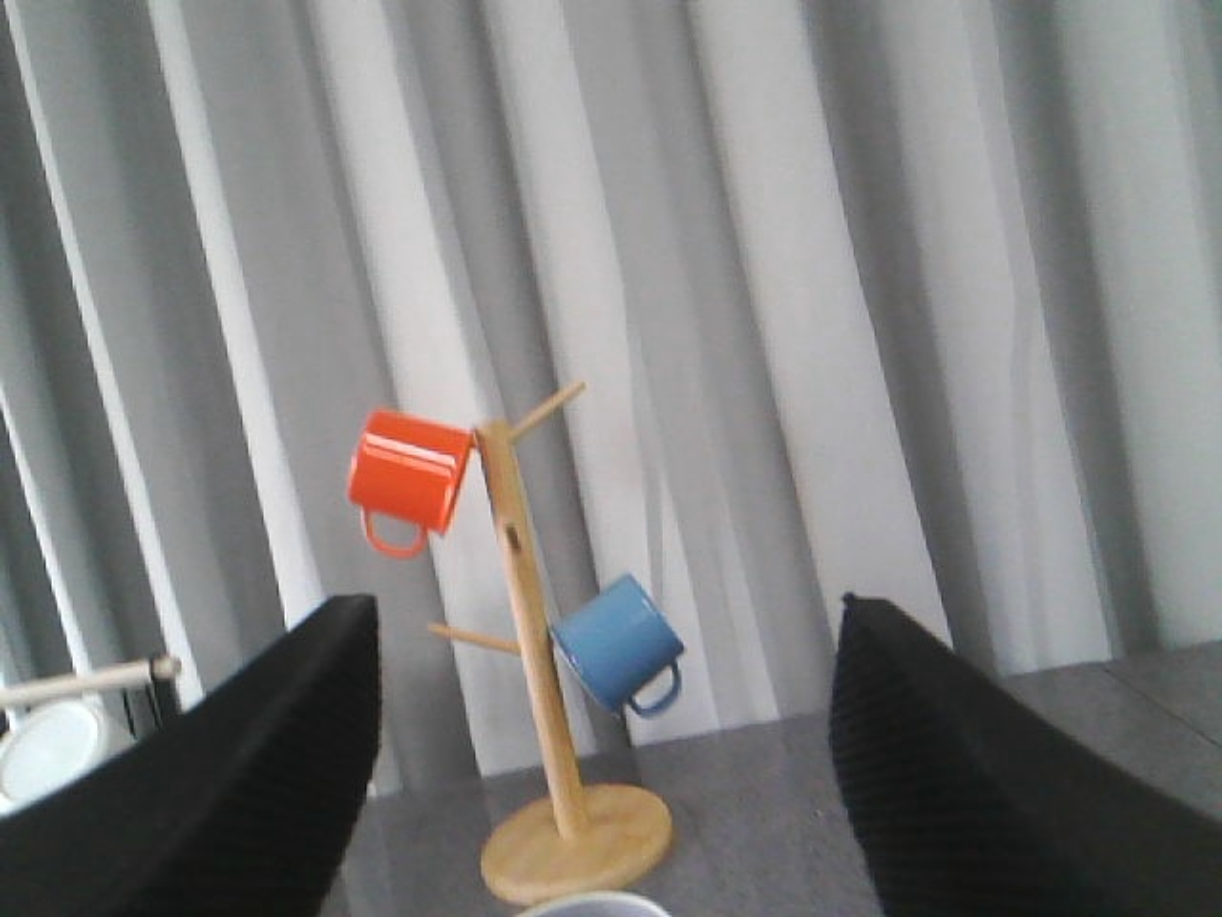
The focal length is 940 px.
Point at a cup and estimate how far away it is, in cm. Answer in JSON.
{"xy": [409, 459], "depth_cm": 61.3}
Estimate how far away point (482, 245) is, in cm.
78.9
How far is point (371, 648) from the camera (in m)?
0.11
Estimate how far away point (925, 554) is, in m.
0.79
